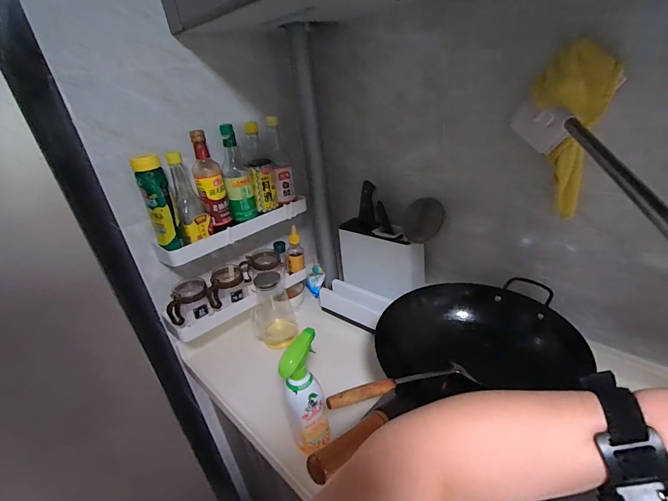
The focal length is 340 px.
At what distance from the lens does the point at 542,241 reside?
749 millimetres

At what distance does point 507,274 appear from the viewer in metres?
0.807

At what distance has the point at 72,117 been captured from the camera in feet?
2.154

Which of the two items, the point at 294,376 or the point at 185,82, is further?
the point at 185,82

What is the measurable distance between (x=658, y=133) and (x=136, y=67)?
97.4 cm

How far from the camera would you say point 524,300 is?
706 millimetres

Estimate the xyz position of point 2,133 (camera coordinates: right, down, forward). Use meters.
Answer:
(-0.529, -0.187, 0.542)

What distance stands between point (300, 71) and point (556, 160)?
0.610 metres

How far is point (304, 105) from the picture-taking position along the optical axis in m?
0.893

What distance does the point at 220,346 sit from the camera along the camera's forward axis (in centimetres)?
93.7

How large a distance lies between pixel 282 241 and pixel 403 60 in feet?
1.859

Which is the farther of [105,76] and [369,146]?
[369,146]

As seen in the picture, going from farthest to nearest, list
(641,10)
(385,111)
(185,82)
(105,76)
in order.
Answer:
(385,111) > (185,82) > (105,76) > (641,10)

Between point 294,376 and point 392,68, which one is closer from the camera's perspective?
point 294,376

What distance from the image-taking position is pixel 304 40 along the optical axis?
0.813m

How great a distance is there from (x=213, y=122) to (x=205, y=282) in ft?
1.353

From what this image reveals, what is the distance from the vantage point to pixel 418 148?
96.1 centimetres

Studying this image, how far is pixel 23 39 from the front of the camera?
57.9 centimetres

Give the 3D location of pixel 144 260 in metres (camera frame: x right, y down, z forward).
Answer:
(-0.444, 0.024, 0.799)

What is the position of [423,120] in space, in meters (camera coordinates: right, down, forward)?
(0.242, -0.351, 0.921)

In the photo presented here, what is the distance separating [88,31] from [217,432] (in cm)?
103.3

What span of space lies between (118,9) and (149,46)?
0.075 m

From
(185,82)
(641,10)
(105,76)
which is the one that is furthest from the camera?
(185,82)
